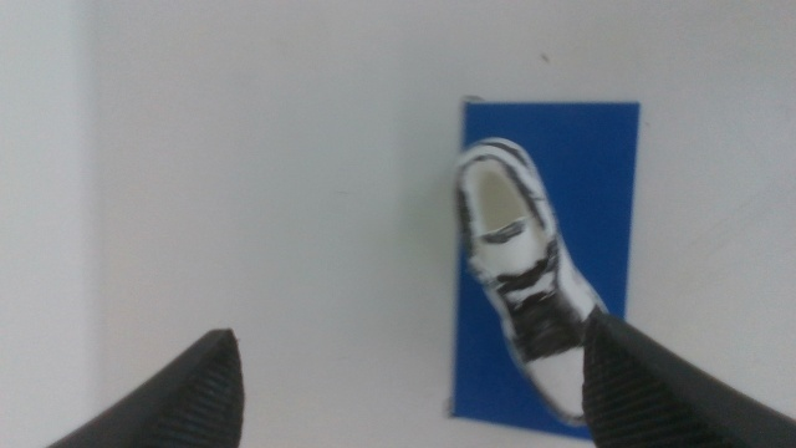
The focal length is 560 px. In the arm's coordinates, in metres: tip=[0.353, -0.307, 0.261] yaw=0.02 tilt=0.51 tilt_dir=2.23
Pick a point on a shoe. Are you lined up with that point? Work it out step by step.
Shoe: pixel (522, 266)
Going straight down, the gripper lands at: (518, 293)
Error right in the picture ≈ 0.003 m
Error up in the picture ≈ 0.014 m
Picture right, in the arm's axes = (cos(yaw), sin(yaw)) = (cos(0.02), sin(0.02)) = (1.000, 0.020)
Picture up, in the arm's axes = (-sin(yaw), cos(yaw)) = (-0.020, 1.000)
Move = error right · picture right + error up · picture up = 0.003 · (1.000, 0.020) + 0.014 · (-0.020, 1.000) = (0.003, 0.014) m
Goal = tip + move = (0.353, -0.307) + (0.003, 0.014) = (0.356, -0.293) m
Length of the move = √(0.003² + 0.014²) = 0.014 m
Lined up (within 0.02 m)? 0.014 < 0.02, so yes
